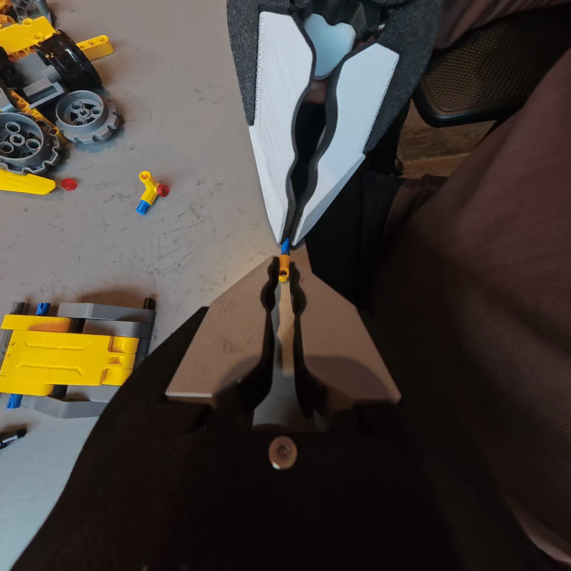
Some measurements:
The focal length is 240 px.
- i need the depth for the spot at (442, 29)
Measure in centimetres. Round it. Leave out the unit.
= 19
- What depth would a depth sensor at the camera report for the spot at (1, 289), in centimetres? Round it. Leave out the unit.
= 14
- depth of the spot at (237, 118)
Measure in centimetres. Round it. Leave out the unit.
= 18
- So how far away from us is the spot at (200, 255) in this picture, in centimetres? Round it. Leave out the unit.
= 16
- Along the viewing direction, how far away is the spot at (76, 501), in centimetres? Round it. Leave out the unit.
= 5
